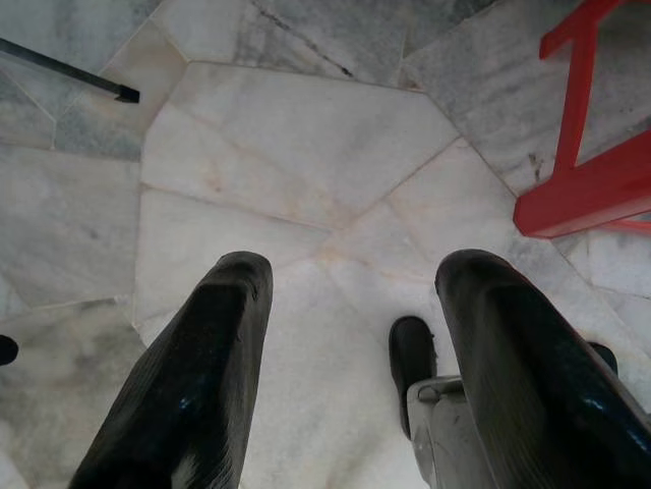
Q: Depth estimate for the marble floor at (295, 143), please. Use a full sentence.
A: The marble floor at (295, 143) is at a depth of 69.7 centimeters.
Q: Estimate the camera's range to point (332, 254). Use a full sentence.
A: The photo places point (332, 254) at a depth of 67.7 centimeters.
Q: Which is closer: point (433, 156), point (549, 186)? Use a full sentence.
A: Looking at point (433, 156) and point (549, 186), the camera sits closer to point (549, 186).
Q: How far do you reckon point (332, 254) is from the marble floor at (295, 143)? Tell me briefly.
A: Straight-line distance, point (332, 254) to the marble floor at (295, 143): 19.6 centimeters.
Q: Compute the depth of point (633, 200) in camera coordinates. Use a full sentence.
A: The camera depth at point (633, 200) is 44.1 centimeters.
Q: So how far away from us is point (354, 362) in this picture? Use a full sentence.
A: From the viewpoint of this photo, point (354, 362) is 65.9 centimeters away.
